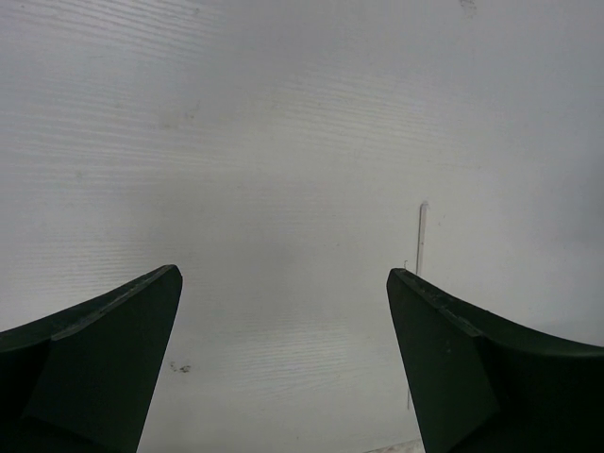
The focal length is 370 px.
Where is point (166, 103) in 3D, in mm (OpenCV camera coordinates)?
(-81, -79, 226)

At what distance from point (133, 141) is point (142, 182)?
26mm

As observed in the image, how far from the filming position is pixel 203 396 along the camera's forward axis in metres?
0.303

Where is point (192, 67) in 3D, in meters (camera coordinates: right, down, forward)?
(-0.065, -0.101, 0.224)

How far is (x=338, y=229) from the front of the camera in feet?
0.970

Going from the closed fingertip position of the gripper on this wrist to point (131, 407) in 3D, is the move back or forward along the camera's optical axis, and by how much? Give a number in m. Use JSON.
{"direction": "back", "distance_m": 0.042}

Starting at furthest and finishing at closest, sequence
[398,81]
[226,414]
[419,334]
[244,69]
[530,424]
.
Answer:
[226,414] > [398,81] > [244,69] > [419,334] > [530,424]

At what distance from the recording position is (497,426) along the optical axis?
0.071 metres

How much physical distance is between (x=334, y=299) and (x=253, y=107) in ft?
0.556

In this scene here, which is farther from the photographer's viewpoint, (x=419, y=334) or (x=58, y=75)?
(x=58, y=75)

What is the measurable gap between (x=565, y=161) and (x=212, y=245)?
1.139 ft

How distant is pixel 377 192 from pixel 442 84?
9.7 cm

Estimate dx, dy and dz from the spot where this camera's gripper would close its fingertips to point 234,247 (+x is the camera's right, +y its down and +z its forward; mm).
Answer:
(-41, -5, 122)

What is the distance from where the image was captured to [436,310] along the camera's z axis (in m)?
0.100

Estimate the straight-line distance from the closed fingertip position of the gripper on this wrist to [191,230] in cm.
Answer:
12.8

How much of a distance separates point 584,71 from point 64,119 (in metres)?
0.419

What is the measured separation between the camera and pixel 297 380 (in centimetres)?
33.2

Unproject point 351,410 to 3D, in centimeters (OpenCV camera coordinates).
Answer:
(5.3, 17.8, 36.8)

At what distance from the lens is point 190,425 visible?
0.308 m

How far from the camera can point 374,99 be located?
27.1cm

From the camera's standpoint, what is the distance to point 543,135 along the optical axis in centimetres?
33.8

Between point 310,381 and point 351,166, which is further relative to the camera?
point 310,381

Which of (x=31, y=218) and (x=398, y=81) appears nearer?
(x=31, y=218)

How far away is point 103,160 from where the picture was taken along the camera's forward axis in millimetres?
224

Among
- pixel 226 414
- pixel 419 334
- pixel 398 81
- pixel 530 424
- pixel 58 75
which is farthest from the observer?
pixel 226 414

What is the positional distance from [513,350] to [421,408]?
5.9 centimetres

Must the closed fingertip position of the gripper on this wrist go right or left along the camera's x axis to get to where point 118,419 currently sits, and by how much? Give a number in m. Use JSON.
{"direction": "left", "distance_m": 0.044}
